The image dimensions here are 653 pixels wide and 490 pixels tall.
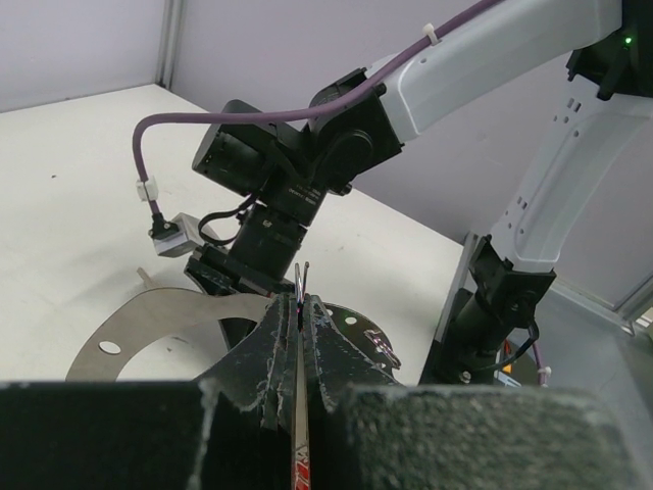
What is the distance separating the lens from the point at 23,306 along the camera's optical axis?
40.0 centimetres

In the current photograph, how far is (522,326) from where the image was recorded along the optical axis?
521mm

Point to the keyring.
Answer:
(302, 278)

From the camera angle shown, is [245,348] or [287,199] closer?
[245,348]

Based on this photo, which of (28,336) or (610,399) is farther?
(610,399)

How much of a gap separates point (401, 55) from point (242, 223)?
0.631 ft

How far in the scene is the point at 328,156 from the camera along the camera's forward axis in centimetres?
35.1

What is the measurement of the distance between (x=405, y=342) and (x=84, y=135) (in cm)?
56.4

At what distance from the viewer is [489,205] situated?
821 mm

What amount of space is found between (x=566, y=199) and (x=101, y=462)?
481mm

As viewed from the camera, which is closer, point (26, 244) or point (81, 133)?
point (26, 244)

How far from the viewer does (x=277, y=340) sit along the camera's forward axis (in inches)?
3.87

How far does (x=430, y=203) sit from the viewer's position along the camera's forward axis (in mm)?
858

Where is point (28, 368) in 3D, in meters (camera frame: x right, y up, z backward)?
(-0.252, -0.104, -0.357)

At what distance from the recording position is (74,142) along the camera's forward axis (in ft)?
2.091

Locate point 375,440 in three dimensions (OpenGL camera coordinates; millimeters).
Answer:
(3, -14, -31)

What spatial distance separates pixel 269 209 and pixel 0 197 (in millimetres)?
356

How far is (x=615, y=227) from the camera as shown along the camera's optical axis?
75.8cm
